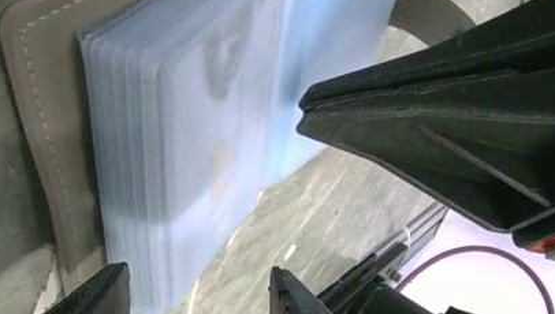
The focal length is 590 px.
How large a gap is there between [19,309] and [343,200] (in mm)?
235

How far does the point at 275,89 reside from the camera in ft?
0.611

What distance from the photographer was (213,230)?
0.182 meters

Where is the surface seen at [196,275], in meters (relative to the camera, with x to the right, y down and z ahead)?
(-0.026, 0.037, 0.183)

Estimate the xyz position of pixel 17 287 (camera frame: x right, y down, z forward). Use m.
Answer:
(-0.068, 0.034, 0.146)

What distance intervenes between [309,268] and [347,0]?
21.6 centimetres

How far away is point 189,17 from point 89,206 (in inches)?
2.21

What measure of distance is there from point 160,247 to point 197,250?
0.024m

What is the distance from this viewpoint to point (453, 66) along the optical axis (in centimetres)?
17.6

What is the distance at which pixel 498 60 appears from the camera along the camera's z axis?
0.564ft

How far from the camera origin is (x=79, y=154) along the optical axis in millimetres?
140

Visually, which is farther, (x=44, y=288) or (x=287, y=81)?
(x=287, y=81)

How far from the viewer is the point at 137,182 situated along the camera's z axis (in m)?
0.137

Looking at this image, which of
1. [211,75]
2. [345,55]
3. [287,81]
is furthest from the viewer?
[345,55]

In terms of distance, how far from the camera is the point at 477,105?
166mm

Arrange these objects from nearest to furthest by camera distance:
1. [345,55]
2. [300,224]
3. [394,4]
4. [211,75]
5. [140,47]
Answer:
[140,47] < [211,75] < [345,55] < [394,4] < [300,224]

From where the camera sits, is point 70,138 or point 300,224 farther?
point 300,224

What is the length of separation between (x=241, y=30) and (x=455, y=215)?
680 millimetres

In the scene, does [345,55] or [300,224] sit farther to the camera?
[300,224]

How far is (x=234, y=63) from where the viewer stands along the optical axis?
0.149 m

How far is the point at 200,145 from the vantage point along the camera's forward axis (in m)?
0.149

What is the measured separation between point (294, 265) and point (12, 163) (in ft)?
0.779

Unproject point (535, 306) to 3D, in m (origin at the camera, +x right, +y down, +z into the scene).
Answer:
(0.314, 0.184, 0.738)
